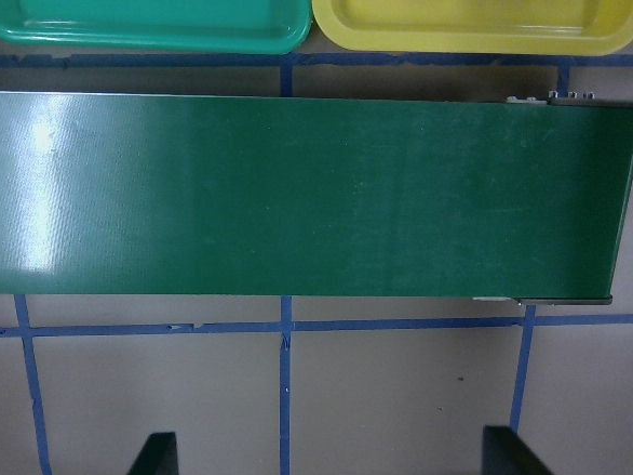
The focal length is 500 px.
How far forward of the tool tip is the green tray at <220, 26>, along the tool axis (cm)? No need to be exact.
26
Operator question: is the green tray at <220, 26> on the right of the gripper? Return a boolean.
false
